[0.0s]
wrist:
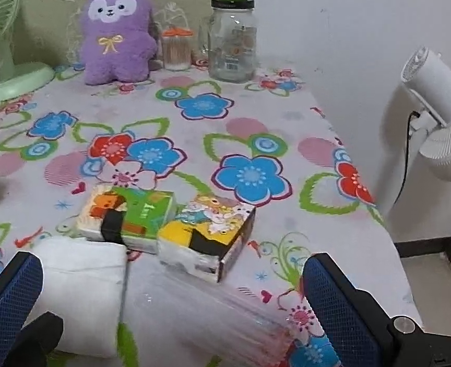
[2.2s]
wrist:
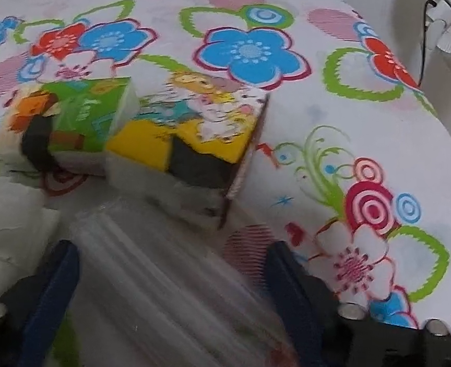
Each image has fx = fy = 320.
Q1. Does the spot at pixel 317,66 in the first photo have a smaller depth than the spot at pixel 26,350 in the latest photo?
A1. Nope.

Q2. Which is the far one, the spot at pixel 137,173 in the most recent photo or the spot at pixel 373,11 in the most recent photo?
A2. The spot at pixel 373,11 in the most recent photo.

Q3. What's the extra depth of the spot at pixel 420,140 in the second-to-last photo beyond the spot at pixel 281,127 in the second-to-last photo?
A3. ~19.3 centimetres.

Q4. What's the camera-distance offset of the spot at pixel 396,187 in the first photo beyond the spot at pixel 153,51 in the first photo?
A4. ~20.1 centimetres.

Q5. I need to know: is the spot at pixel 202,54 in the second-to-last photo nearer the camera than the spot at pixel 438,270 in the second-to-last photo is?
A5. Yep.

